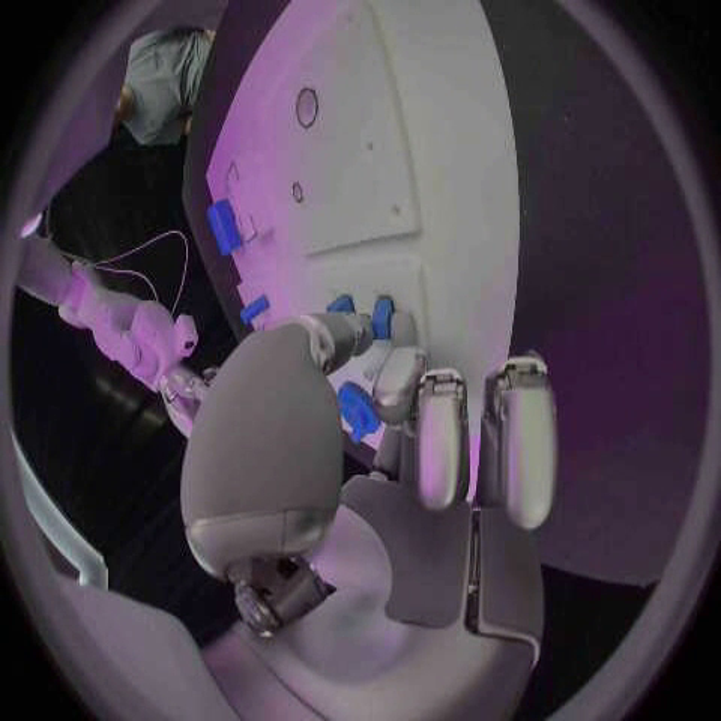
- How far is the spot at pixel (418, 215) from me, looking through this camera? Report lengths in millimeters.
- 94 millimeters
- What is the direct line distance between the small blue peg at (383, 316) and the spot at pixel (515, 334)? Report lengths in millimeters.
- 78 millimeters
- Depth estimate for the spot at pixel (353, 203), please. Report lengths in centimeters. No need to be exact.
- 11 centimeters
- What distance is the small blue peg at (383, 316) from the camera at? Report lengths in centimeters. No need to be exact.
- 12 centimeters
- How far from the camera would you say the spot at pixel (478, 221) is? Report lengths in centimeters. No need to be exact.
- 8 centimeters
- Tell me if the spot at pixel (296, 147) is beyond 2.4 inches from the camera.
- yes
